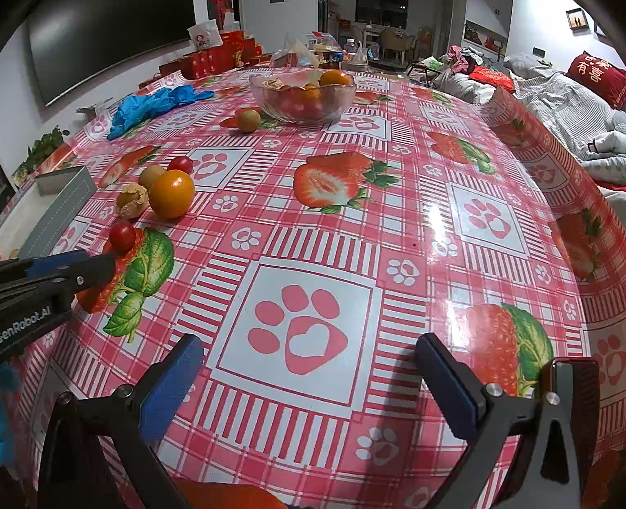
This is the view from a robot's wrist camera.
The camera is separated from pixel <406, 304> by 4.9 inches.
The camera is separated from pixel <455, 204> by 7.0 inches.
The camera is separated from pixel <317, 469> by 3.0 inches.
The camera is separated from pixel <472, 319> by 4.6 inches.
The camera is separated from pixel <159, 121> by 12.2 inches.
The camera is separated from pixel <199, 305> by 4.8 inches.
